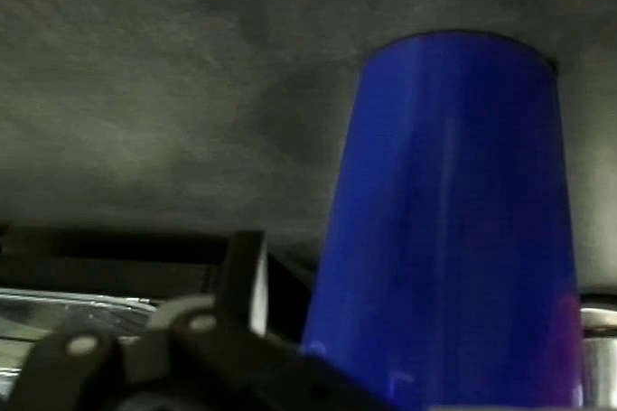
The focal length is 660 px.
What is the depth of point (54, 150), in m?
0.32
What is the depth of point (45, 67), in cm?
24.6
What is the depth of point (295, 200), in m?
0.34
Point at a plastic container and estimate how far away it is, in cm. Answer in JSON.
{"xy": [444, 309], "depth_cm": 14.8}
